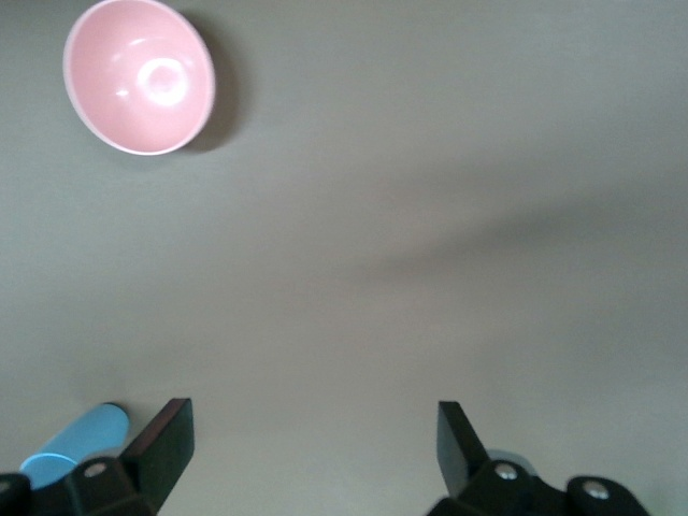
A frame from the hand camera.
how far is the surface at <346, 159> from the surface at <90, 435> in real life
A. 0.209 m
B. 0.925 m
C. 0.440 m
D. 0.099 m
C. 0.440 m
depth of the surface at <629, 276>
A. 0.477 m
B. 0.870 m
A. 0.477 m
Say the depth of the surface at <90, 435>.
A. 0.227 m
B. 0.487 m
B. 0.487 m
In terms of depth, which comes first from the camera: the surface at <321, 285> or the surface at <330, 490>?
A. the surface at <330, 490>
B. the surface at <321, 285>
B. the surface at <321, 285>
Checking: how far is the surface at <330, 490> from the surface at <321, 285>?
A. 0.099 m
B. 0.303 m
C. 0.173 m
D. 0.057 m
B. 0.303 m
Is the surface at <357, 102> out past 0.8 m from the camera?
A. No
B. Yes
A. No
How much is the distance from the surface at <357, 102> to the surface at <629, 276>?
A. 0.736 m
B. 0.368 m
B. 0.368 m
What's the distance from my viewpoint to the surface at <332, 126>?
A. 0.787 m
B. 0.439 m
B. 0.439 m
